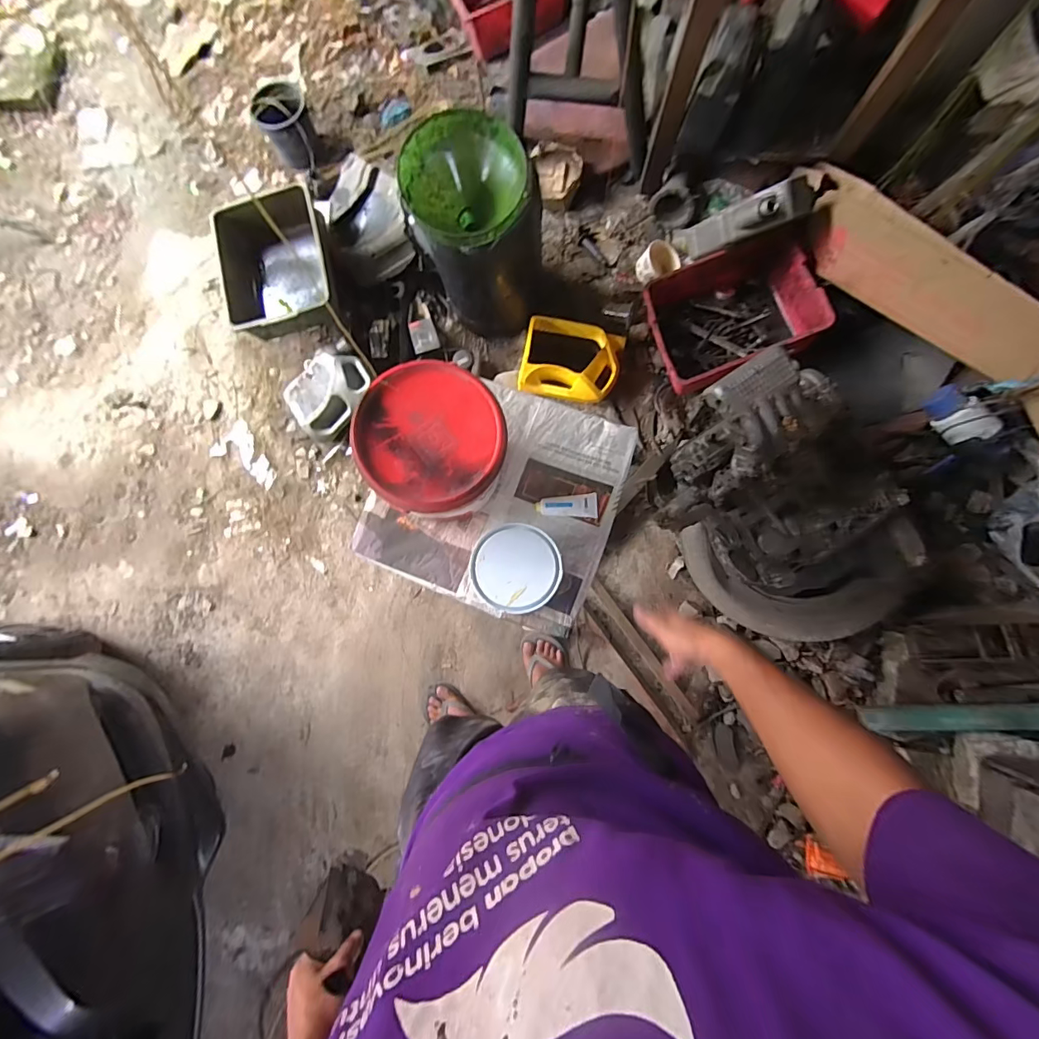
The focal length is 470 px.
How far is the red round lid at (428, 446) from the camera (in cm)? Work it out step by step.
Opposite edges: (349, 435), (507, 435)
Physical size ≈ 18.9 cm
Size in the image = 507 - 349 = 158 px
Distance = focal length · physical size / size in the image = 470 · 18.9 / 158 = 56.2 cm
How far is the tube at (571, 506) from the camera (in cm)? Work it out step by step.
Opposite edges: (536, 510), (598, 506)
Physical size ≈ 9.5 cm
Size in the image = √((598 - 536)² + (510 - 506)²) = 62 px
Distance = focal length · physical size / size in the image = 470 · 9.5 / 62 = 72.0 cm
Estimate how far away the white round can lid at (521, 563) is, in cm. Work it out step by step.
Opposite edges: (469, 569), (563, 569)
Physical size ≈ 12.8 cm
Size in the image = 563 - 469 = 94 px
Distance = focal length · physical size / size in the image = 470 · 12.8 / 94 = 64.0 cm
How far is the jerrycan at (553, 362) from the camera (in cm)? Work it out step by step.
Opposite edges: (523, 351), (620, 371)
Physical size ≈ 30.9 cm
Size in the image = √((620 - 523)² + (371 - 351)²) = 99 px
Distance = focal length · physical size / size in the image = 470 · 30.9 / 99 = 146.7 cm
